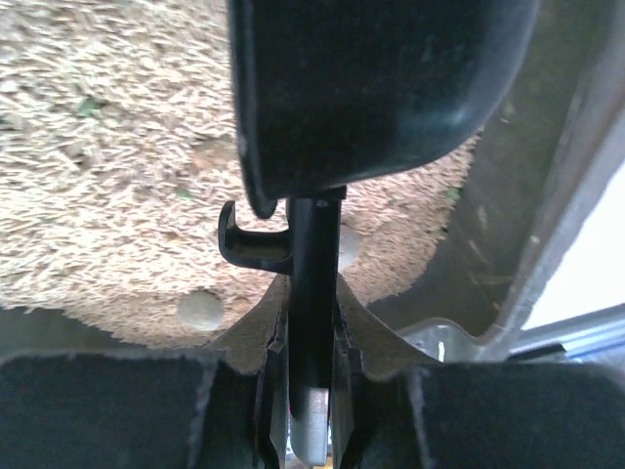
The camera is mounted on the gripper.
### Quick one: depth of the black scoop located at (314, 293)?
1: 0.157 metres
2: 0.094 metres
2

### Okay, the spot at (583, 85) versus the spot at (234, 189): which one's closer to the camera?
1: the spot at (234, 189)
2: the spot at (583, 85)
2

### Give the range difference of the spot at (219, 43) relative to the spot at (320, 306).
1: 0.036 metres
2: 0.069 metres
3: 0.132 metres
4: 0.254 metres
1

